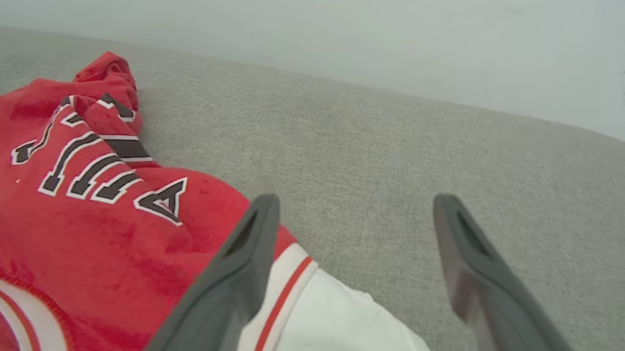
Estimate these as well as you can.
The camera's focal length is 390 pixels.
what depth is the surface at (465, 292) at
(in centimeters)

The surface at (465, 292) sits about 7.9 cm away.

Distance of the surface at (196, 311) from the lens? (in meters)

Roughly 0.077 m from the viewpoint.

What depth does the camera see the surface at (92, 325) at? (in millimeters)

200 mm or so.

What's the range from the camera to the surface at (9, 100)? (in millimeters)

Maybe 305 mm.

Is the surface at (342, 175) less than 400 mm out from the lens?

yes

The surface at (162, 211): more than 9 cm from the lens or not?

yes

